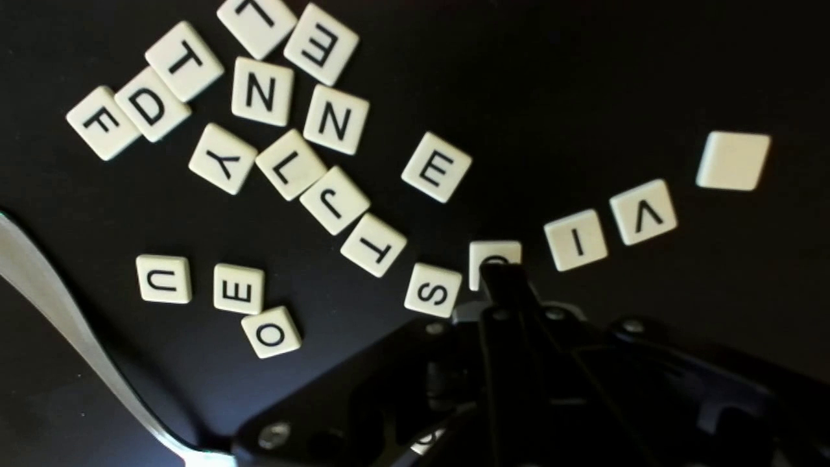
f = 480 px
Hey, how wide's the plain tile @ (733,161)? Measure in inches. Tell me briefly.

I'd put it at 0.8 inches.

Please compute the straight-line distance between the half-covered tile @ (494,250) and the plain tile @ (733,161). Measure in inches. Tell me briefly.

I'd say 3.4 inches.

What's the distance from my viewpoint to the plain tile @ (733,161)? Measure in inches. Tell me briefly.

Estimated at 6.4 inches.

